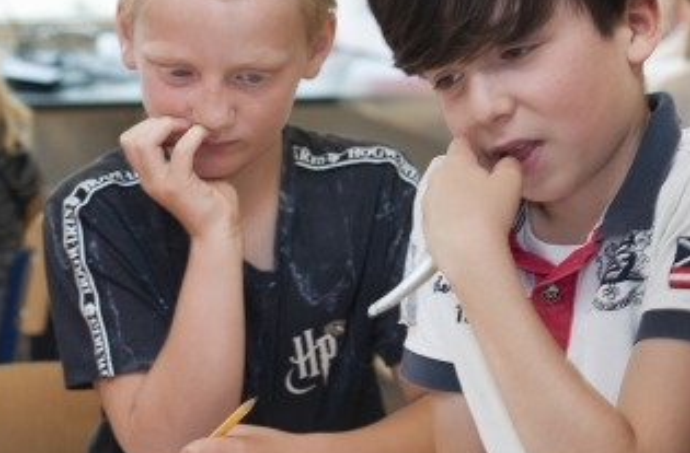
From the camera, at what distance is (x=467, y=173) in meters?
1.53

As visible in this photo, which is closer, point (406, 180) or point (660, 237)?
point (660, 237)

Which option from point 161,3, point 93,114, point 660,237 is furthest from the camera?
point 93,114

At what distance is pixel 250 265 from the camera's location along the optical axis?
190 cm

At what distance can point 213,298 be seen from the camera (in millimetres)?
1777

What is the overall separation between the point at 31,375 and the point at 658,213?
0.74 metres

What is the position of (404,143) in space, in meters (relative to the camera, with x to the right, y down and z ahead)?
(0.13, -0.18, 4.13)

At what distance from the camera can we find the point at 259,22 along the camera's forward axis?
5.98 ft

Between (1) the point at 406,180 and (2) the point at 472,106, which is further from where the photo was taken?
(1) the point at 406,180

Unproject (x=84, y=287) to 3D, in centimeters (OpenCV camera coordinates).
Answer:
(-25, 6, 182)

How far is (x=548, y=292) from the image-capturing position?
1601 millimetres

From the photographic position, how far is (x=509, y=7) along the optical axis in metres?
1.55

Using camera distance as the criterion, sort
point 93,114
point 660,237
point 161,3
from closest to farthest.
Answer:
point 660,237
point 161,3
point 93,114

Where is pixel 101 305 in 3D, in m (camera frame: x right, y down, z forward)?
(-0.23, 0.07, 1.82)

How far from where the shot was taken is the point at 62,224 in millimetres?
1852

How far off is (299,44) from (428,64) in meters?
0.31

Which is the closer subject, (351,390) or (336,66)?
(351,390)

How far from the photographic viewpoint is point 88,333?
71.7 inches

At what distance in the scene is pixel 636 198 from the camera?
1.57 m

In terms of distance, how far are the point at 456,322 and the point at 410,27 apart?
0.25m

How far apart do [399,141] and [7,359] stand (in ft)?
4.55

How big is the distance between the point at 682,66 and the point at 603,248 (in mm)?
1717

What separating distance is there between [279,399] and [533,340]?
53 cm
